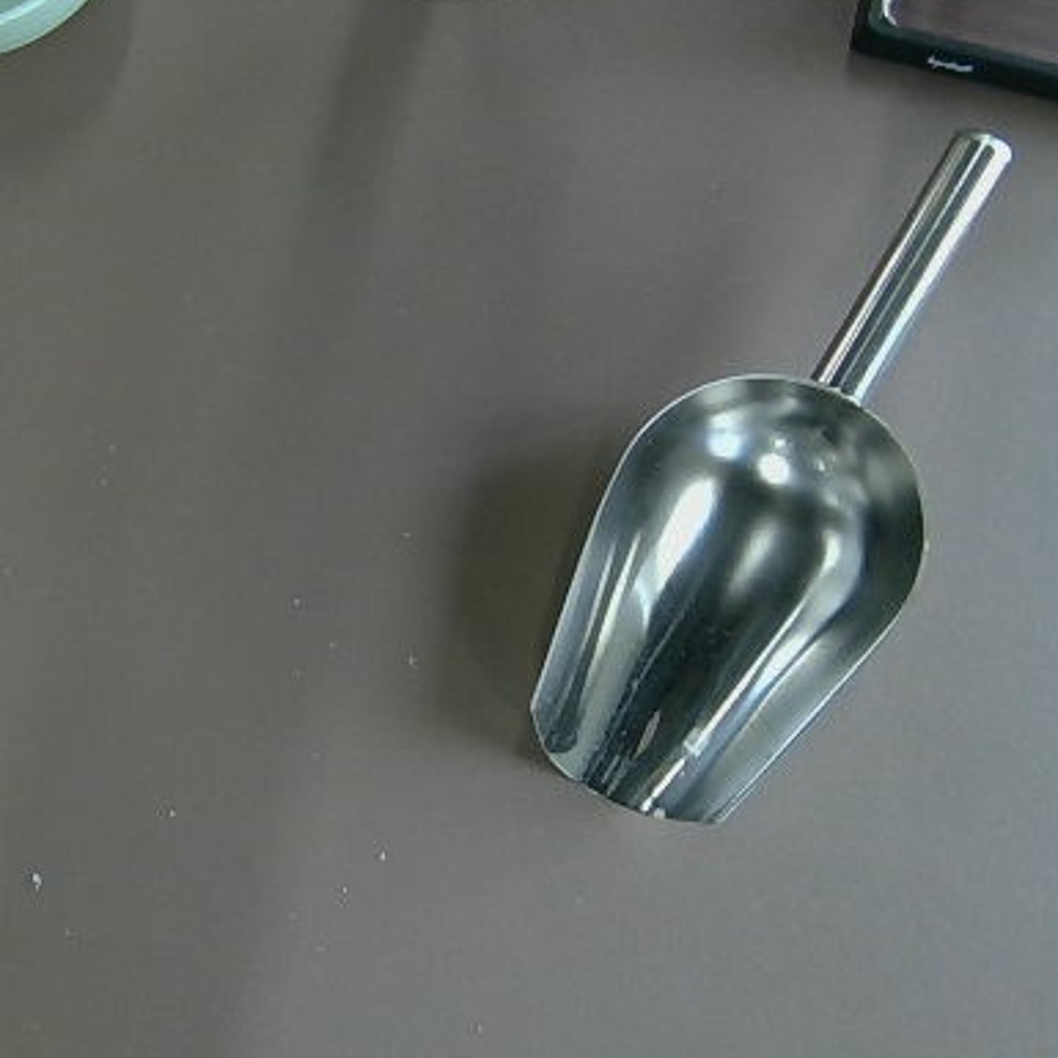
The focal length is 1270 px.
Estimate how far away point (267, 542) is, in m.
0.432
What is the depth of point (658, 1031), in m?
0.406
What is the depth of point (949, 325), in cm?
44.2
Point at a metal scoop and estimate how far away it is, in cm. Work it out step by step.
Position in the image: (754, 542)
Opposite edges: (699, 391), (920, 564)
Size in pixels = √((920 − 699)² + (564 − 391)²) = 281 px
Real size ≈ 8.4 cm
Depth = focal length × real size ÷ size in pixels = 1270 × 8.4 ÷ 281 = 38.0 cm
